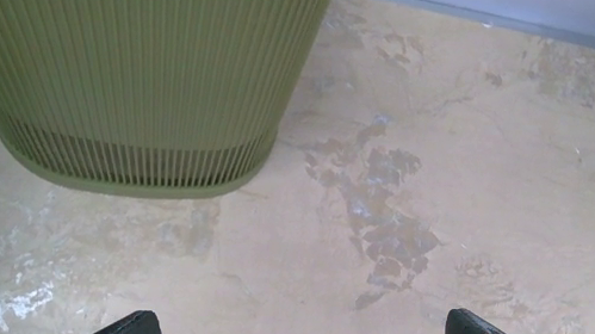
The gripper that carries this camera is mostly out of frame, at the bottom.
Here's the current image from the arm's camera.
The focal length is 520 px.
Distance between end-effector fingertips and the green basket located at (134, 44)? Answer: 0.172 metres
